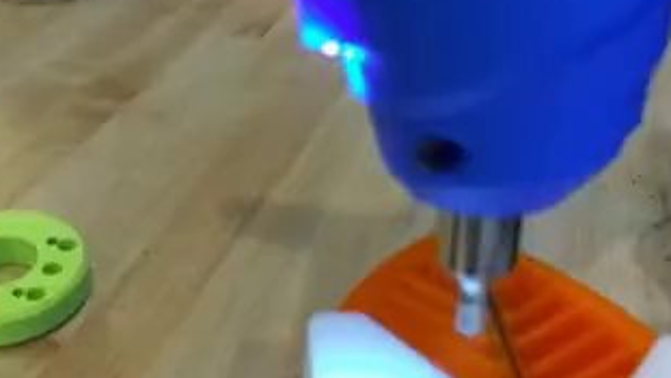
* **the point at <641, 130> z distance from camera (cm):** 59.6
* **the lime-green round disc located at <1, 275> distance to camera (cm):** 40.4
* **camera range to the point at <78, 81> (cm):** 59.2
